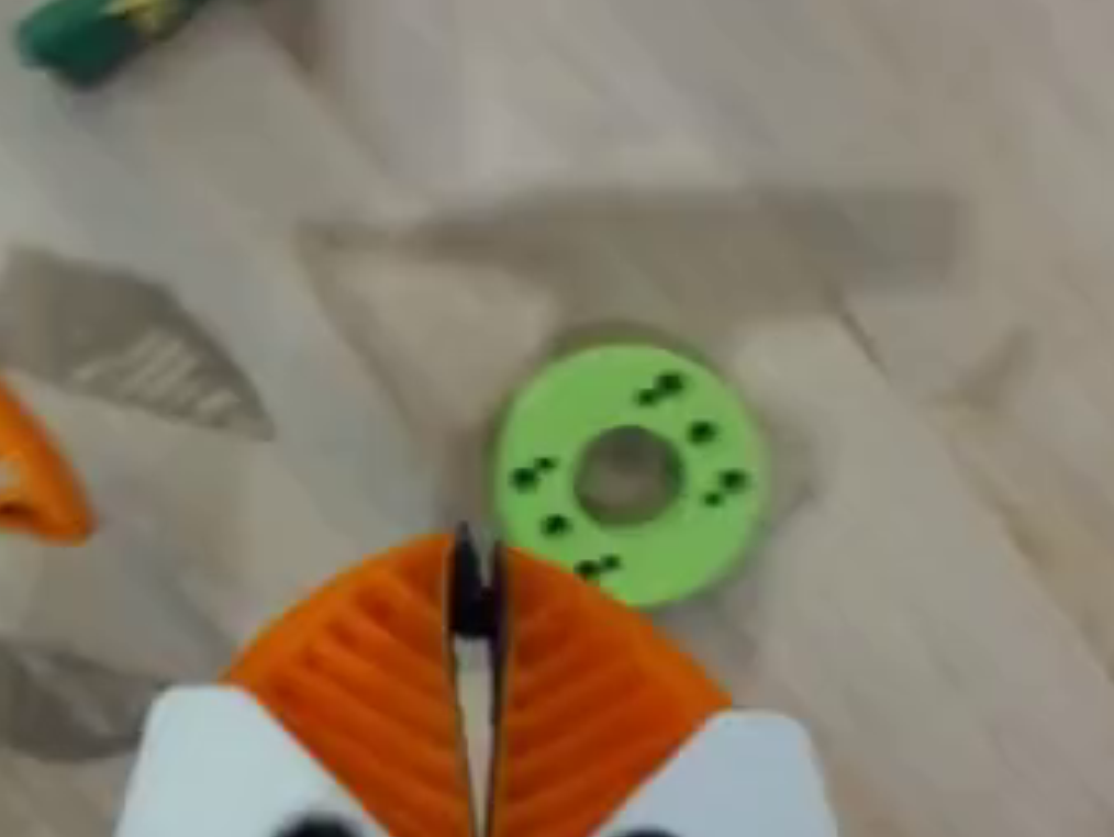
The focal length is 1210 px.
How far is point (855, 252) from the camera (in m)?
0.39
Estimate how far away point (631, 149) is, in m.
0.39
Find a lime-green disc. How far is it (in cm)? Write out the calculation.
Position in the image: (627, 397)
Edge pixels: (512, 404), (758, 531)
Size in pixels = √((758 − 512)² + (531 − 404)²) = 277 px
True size ≈ 9.1 cm
Distance = focal length × true size / size in pixels = 1210 × 9.1 / 277 = 39.8 cm
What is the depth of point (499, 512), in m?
0.40
